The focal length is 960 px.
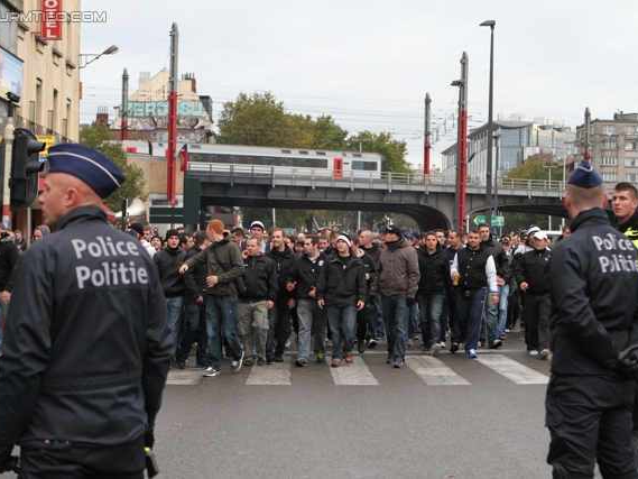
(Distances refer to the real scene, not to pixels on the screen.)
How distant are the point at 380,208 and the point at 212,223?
63468mm

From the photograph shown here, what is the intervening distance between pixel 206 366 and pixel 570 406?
345 inches

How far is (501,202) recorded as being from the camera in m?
72.7

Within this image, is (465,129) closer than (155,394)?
No

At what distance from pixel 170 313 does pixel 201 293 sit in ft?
1.63

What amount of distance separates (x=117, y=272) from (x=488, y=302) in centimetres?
1279

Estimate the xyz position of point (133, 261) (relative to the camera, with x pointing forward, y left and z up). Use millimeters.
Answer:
(3697, 714, -86)

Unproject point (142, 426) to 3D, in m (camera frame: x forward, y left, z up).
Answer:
(3.64, 0.67, -0.71)

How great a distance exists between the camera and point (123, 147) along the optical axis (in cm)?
6445

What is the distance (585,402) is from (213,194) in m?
61.1

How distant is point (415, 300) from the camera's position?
14552mm

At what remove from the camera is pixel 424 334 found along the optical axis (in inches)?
600

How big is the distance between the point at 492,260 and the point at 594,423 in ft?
31.9

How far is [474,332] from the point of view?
1422 cm

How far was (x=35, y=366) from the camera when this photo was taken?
11.1 ft

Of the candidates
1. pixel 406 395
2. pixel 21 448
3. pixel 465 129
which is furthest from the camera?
pixel 465 129

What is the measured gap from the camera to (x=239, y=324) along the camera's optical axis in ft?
42.7

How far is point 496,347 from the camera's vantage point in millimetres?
15674

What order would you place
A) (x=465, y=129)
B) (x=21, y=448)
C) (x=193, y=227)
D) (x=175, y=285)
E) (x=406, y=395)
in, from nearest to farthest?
(x=21, y=448)
(x=406, y=395)
(x=175, y=285)
(x=465, y=129)
(x=193, y=227)

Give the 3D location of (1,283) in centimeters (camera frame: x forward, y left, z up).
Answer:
(1338, 443, -61)

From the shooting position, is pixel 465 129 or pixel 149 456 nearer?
pixel 149 456

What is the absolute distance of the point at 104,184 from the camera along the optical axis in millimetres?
3768
